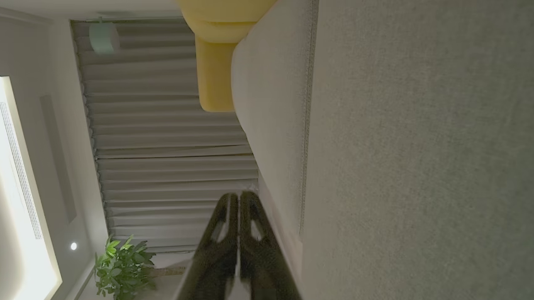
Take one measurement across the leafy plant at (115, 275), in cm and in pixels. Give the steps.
Real size ≈ 61.3 cm
Opposite edges: (95, 277), (150, 273)
Size in pixels = √((150 - 95)² + (277 - 273)²) = 55 px
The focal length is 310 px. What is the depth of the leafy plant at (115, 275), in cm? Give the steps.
Depth = focal length · real size / size in pixels = 310 · 61.3 / 55 = 345.5 cm
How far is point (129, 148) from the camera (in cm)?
395.7
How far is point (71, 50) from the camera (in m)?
3.493
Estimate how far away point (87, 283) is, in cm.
392.7
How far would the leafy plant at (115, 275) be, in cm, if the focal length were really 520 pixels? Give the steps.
Depth = focal length · real size / size in pixels = 520 · 61.3 / 55 = 579.6 cm
